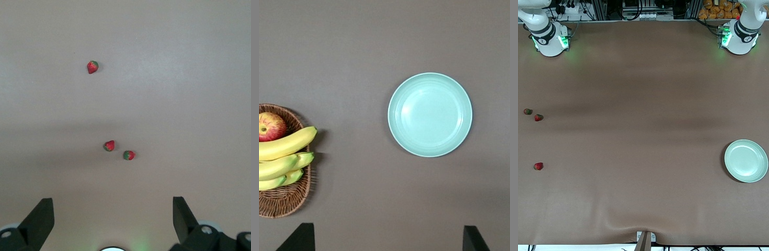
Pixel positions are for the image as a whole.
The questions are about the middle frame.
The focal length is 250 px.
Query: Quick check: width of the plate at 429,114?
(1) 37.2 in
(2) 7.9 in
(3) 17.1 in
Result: (2)
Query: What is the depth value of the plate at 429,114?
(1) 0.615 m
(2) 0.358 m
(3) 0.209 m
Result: (1)
